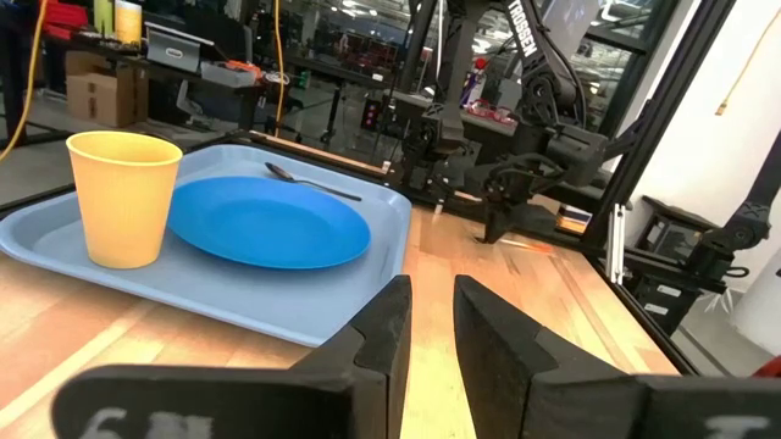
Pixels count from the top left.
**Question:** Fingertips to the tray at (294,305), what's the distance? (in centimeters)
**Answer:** 30.5 cm

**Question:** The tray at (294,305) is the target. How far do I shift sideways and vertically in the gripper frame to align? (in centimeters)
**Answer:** left: 10.9 cm and down: 15.3 cm

